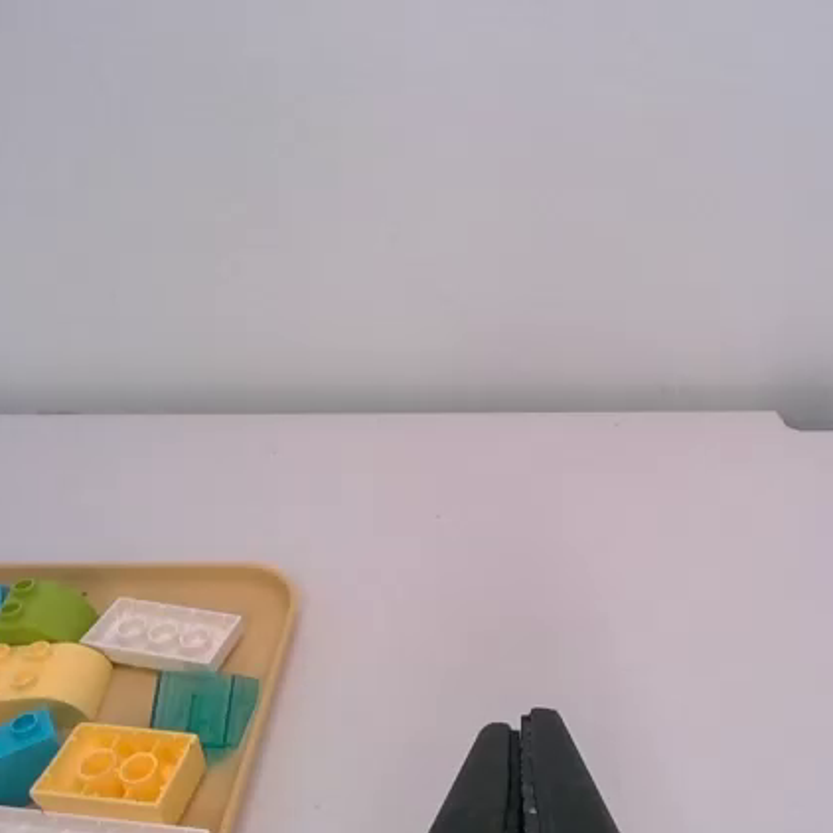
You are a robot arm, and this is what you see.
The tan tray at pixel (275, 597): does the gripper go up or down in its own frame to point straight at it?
In the gripper's own frame, pointing straight at the tan tray at pixel (275, 597) requires the gripper to move down.
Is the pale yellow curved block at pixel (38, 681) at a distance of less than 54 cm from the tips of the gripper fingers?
yes
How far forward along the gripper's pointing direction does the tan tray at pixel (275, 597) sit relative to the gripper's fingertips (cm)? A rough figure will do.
That'd be 26 cm.
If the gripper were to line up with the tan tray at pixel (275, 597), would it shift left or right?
Going by the photo, left.
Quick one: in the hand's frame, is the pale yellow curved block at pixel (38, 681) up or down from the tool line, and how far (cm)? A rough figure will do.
The gripper should go 14 cm down.
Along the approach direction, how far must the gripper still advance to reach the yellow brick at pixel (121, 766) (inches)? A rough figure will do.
5 in.
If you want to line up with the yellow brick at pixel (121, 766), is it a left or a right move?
Looks like left.
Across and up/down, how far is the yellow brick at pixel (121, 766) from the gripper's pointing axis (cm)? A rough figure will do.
The gripper should go 14 cm left and 14 cm down.
